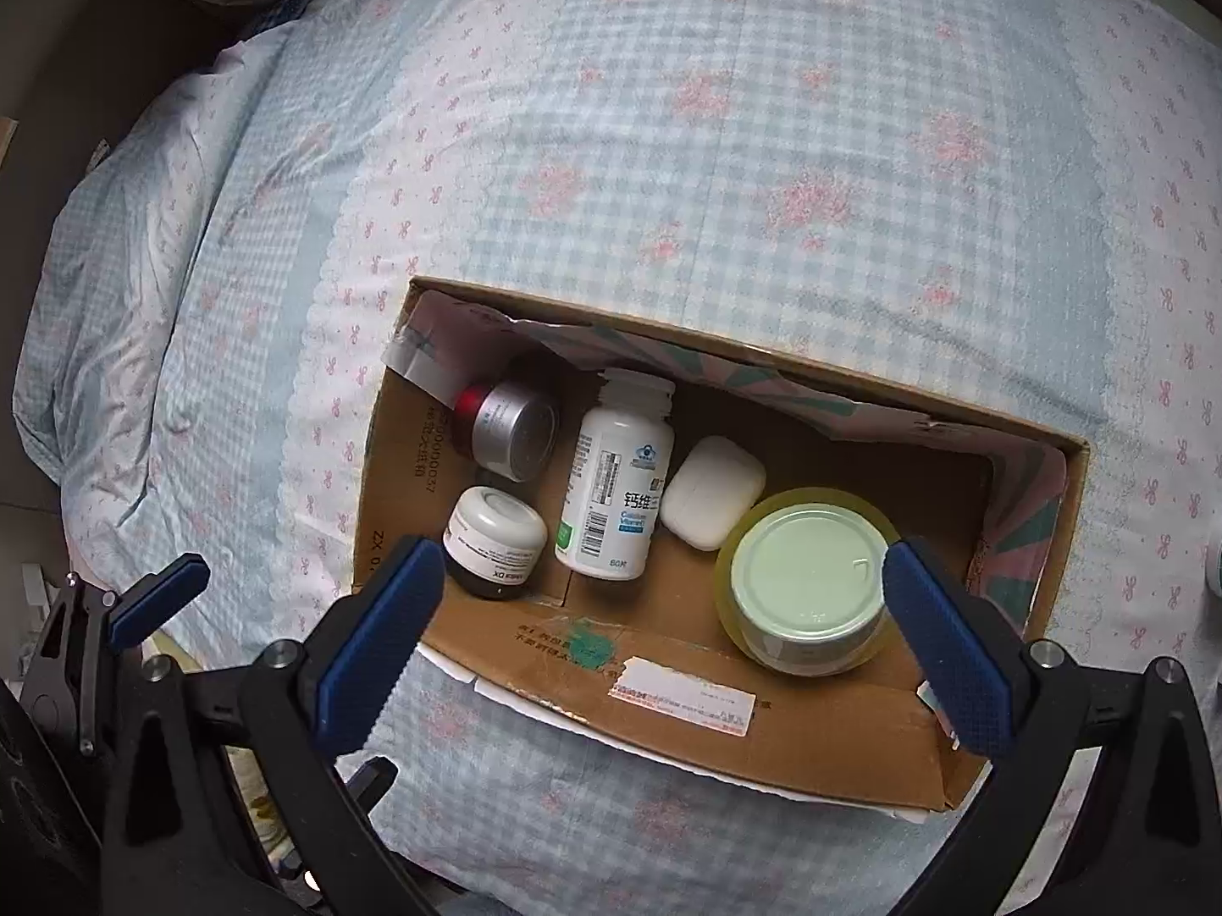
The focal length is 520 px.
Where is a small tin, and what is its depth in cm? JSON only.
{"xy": [505, 424], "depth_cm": 26.4}
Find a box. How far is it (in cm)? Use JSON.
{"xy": [976, 482], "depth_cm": 23.7}
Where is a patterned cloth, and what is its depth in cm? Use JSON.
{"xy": [905, 149], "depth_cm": 26.6}
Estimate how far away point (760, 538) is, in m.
0.217
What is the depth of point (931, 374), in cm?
25.2
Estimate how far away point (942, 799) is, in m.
0.144
